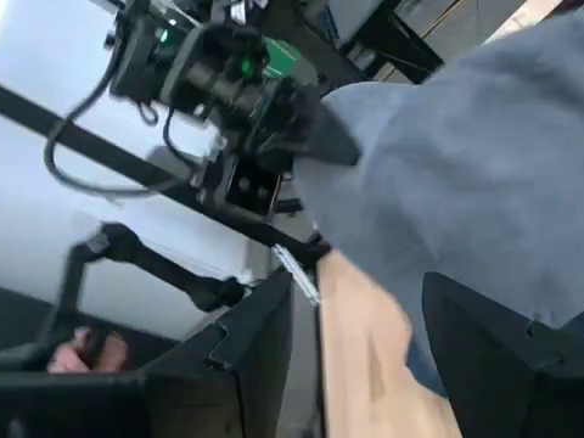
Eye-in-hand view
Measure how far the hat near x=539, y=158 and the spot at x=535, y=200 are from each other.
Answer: 1.9 cm
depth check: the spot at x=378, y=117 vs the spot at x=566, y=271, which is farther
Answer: The spot at x=378, y=117
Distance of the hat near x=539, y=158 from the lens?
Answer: 16.7 cm
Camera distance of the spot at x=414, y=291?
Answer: 20.5 cm
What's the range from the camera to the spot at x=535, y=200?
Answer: 16.5 cm
